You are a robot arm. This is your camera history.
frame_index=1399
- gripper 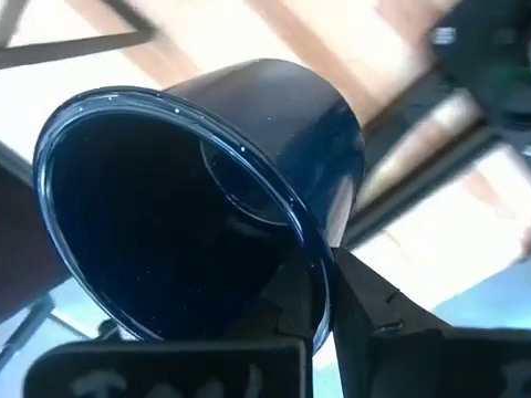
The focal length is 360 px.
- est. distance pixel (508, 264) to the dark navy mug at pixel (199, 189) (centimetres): 29.0
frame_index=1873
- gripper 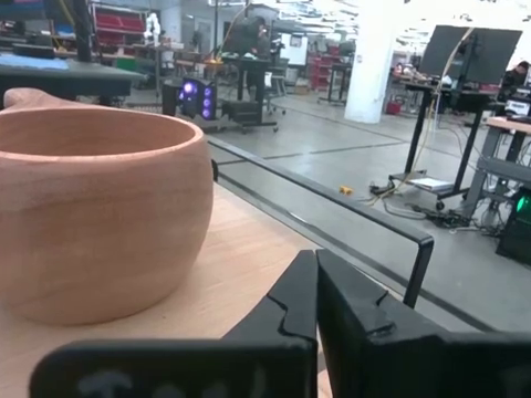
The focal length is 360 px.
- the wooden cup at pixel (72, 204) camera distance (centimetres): 10.2
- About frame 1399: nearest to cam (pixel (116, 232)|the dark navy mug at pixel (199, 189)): pixel (116, 232)
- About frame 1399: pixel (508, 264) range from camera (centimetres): 31.1
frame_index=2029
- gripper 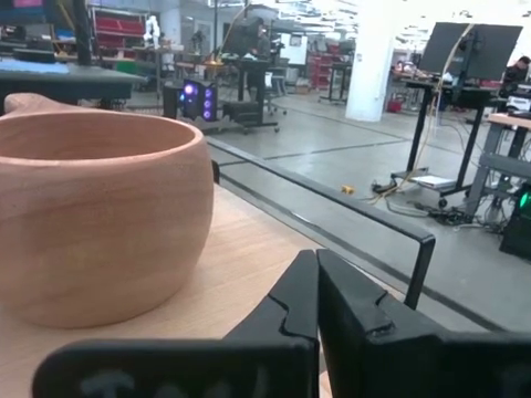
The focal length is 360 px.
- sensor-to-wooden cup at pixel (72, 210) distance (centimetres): 10.3
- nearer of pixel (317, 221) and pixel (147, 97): pixel (317, 221)
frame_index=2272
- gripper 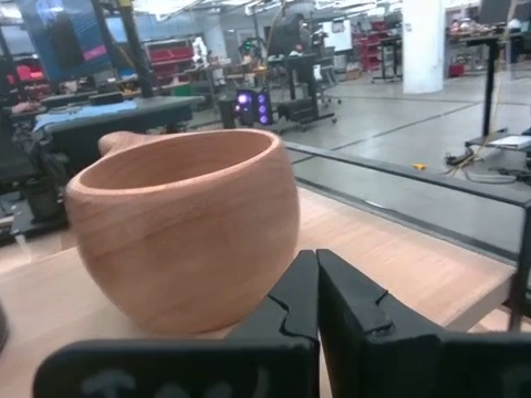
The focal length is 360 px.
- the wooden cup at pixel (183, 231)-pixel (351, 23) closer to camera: wooden cup at pixel (183, 231)
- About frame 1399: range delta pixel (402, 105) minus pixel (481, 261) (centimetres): -7.5
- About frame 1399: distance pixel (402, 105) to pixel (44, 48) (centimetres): 20.4
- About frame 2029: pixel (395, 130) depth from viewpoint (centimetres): 508.5
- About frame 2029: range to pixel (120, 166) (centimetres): 10.7
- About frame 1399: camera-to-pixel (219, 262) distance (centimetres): 16.6
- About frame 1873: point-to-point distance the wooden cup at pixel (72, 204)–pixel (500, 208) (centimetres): 320.2
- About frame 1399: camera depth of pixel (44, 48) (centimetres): 15.8
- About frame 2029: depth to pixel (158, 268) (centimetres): 12.6
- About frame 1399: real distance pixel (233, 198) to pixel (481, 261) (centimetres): 25.1
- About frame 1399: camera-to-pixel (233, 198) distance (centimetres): 18.5
